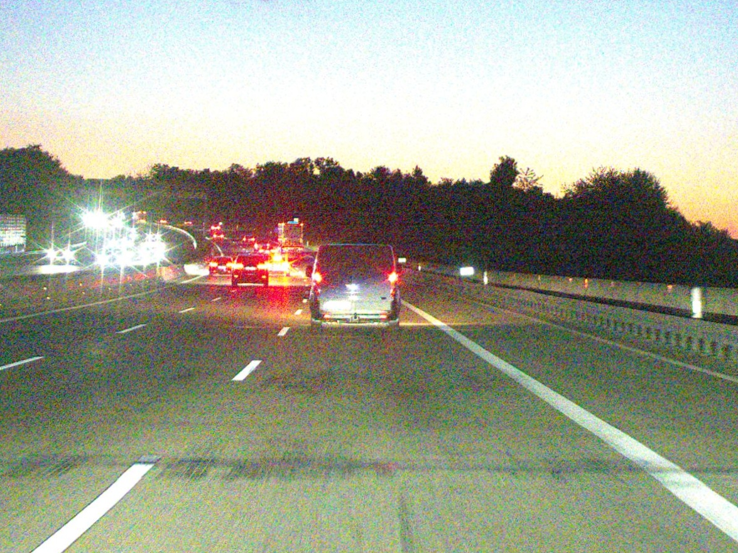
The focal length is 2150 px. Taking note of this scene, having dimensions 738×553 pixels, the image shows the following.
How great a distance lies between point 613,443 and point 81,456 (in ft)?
15.8

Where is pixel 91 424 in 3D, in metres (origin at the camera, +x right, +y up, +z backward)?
(-2.62, -1.38, -20.32)

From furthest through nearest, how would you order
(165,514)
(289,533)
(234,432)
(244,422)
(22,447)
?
(244,422) → (234,432) → (22,447) → (165,514) → (289,533)

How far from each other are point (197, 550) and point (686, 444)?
809 centimetres

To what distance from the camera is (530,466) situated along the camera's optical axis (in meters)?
16.6

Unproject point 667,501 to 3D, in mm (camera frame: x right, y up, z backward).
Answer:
(2007, -1503, -14406)

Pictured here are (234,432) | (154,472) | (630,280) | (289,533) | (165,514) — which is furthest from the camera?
(630,280)

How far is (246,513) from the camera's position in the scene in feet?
44.1

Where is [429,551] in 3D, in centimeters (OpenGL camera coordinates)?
(33, -149, -1173)

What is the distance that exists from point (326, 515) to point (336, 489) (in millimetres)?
1417

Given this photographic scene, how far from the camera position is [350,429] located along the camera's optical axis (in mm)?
20194

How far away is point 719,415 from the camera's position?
23.1 meters

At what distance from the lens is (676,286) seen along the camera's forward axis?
161 feet

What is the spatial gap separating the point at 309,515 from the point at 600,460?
4421 millimetres

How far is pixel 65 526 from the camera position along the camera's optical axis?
12642 millimetres

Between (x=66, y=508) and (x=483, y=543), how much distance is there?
295 centimetres

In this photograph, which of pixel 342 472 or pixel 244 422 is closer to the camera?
pixel 342 472

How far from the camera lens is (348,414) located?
22.4 meters

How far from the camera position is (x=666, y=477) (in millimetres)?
15842

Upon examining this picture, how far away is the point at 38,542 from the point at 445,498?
3424mm

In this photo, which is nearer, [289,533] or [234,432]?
[289,533]

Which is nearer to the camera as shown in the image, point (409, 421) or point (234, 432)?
point (234, 432)

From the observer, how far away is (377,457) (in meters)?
17.4
